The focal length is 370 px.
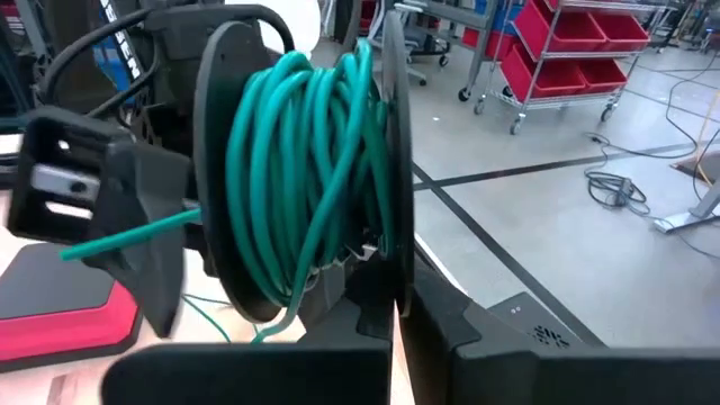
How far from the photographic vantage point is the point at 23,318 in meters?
0.290

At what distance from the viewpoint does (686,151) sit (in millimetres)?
2875

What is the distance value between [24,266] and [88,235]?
0.264 meters

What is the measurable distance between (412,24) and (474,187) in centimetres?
212.4

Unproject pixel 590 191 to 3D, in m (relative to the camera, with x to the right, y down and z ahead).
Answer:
(1.396, -0.082, 2.210)

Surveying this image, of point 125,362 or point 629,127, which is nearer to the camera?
point 125,362

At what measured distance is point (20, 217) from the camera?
0.482 ft

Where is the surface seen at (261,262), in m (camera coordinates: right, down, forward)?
(-0.026, 0.015, 0.094)

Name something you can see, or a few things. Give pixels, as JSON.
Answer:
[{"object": "teal-green cord", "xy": [304, 169]}, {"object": "black spool", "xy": [398, 146]}]

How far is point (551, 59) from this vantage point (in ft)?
8.906

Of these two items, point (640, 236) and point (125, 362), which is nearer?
point (125, 362)

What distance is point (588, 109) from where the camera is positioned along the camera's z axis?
11.428 ft

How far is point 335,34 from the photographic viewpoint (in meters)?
4.458

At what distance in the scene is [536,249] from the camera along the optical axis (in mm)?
1706

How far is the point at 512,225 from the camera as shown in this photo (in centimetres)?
184.6

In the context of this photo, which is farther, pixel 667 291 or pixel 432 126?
pixel 432 126

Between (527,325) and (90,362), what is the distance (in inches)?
23.87

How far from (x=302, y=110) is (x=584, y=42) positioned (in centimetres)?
322.5
